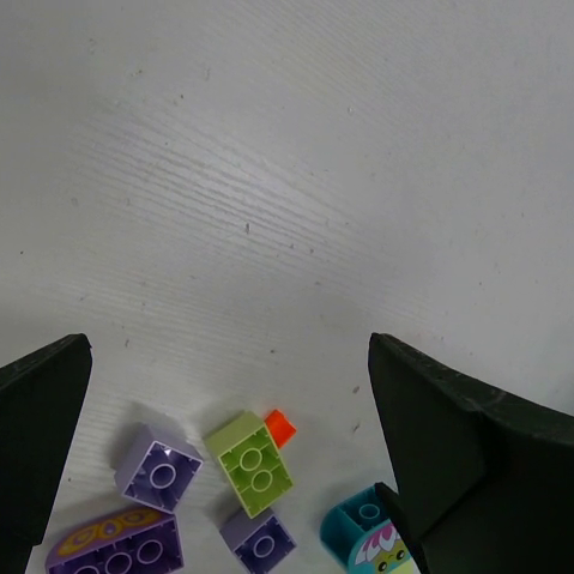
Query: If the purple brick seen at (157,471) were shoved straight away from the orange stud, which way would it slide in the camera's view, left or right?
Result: left
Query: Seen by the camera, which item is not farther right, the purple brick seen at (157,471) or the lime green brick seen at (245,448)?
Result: the purple brick
